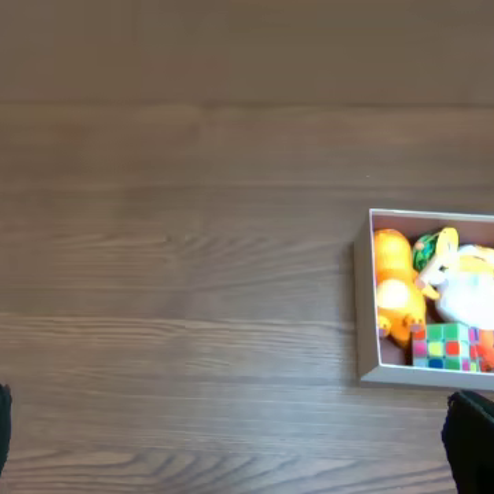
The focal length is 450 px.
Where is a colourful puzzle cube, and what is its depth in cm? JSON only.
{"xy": [443, 342], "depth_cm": 49.7}
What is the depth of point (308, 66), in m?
0.676
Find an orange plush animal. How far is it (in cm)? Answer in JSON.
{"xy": [401, 308], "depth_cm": 51.5}
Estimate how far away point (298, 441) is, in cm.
51.6
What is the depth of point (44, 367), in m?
0.558
